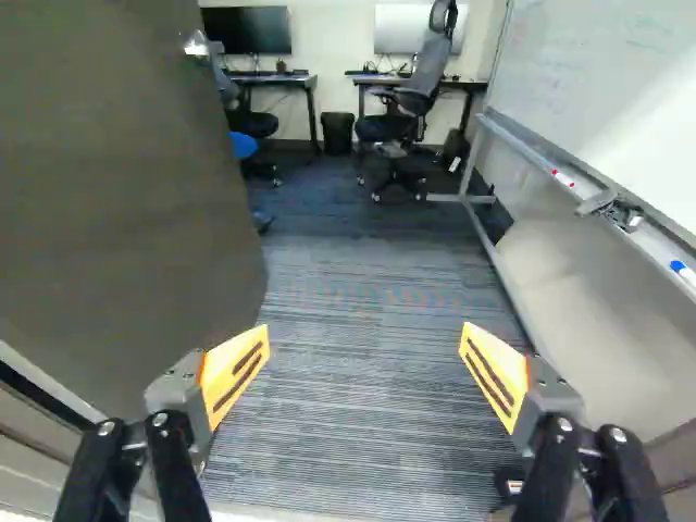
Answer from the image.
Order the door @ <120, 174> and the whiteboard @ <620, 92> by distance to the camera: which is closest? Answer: the door
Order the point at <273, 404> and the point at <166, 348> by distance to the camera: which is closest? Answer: the point at <166, 348>
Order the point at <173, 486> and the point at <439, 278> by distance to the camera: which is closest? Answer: the point at <173, 486>
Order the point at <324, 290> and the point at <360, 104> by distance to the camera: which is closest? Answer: the point at <324, 290>
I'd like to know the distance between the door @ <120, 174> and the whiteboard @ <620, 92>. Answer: ~1.233 m
